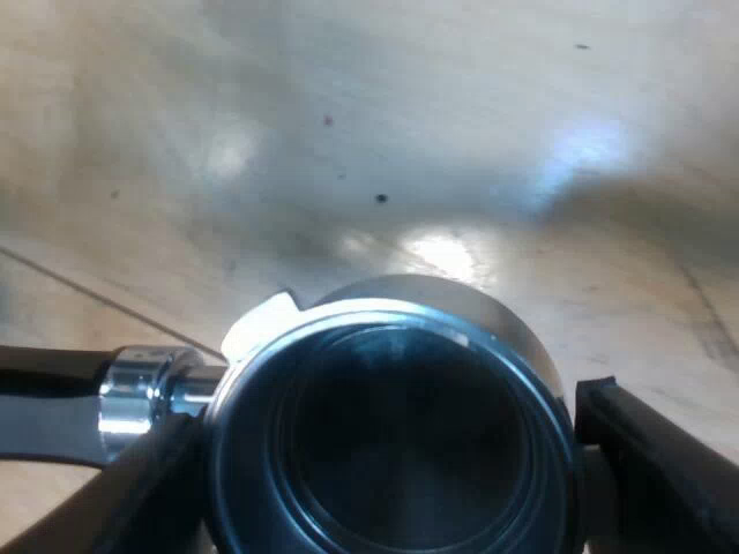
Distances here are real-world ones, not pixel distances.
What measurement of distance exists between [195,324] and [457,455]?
0.230 meters

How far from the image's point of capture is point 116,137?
13.11 inches

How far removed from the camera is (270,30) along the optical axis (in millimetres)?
290

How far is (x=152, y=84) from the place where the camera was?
31.8cm

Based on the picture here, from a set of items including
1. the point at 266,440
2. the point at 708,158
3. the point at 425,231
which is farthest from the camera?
the point at 425,231

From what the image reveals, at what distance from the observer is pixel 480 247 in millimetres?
275

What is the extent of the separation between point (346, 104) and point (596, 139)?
98 millimetres

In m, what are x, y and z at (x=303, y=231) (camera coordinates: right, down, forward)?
(-0.033, -0.026, 0.305)

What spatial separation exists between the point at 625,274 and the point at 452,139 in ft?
0.268

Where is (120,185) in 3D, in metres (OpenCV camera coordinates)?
(-0.123, -0.050, 0.338)

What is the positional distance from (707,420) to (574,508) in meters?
0.179

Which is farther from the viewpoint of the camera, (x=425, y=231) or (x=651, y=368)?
(x=425, y=231)

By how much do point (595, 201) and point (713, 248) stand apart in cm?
4.2

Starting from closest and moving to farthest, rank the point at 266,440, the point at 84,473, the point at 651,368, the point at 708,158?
the point at 266,440 → the point at 708,158 → the point at 651,368 → the point at 84,473

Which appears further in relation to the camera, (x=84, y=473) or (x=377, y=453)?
(x=84, y=473)

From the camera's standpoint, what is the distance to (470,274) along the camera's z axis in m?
0.279

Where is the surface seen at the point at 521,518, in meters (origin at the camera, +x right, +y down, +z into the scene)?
(0.025, 0.040, 0.125)

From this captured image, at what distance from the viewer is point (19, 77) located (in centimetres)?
34.8

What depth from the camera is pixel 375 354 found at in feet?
0.434

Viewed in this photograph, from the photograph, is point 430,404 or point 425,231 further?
point 425,231

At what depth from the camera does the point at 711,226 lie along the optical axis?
24.2 centimetres

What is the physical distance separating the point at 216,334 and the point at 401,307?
0.245m

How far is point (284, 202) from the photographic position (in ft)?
1.002
